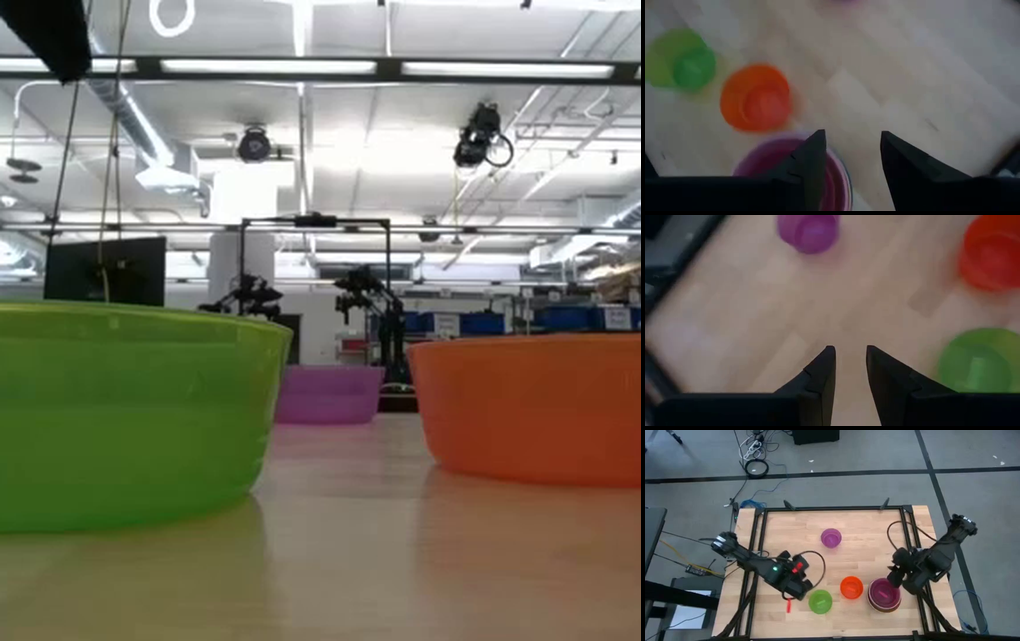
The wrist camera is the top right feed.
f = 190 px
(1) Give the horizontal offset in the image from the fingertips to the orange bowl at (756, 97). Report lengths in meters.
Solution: left 0.155 meters
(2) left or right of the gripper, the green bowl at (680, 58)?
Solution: left
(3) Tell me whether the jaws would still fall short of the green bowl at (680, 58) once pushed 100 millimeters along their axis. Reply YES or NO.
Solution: YES
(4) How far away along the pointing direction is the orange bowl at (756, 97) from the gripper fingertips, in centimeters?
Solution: 24.0 centimeters
